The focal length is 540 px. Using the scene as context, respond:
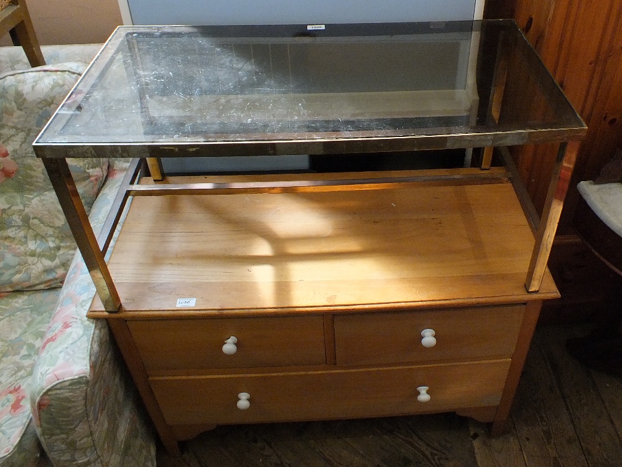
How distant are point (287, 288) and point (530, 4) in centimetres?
75

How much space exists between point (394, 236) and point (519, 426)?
0.65 meters

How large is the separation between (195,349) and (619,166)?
3.24 feet

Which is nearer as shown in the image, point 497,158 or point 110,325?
point 110,325

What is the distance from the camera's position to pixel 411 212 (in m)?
1.21

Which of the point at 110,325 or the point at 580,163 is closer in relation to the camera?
the point at 110,325

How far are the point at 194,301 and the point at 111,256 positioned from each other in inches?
9.3

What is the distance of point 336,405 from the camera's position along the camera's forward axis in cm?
122

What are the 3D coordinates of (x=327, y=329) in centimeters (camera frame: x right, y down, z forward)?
(3, 19, 106)

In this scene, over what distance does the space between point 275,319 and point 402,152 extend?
0.54 metres

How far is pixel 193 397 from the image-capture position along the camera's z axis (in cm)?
118

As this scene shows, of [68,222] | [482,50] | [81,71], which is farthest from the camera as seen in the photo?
[81,71]

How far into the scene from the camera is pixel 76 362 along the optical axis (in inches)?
37.7

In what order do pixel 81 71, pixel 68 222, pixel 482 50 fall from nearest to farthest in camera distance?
pixel 68 222, pixel 482 50, pixel 81 71

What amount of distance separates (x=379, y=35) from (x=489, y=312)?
592mm

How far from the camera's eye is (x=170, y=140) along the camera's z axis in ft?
2.56

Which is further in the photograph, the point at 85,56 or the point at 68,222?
the point at 85,56

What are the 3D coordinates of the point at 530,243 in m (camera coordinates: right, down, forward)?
(0.45, 0.02, 1.11)

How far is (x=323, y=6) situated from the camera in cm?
112

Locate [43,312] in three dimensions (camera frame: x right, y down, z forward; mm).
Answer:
(-630, 185, 1271)

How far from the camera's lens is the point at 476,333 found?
1.09 m

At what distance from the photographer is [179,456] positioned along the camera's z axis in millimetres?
1349

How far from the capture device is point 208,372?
1.14m
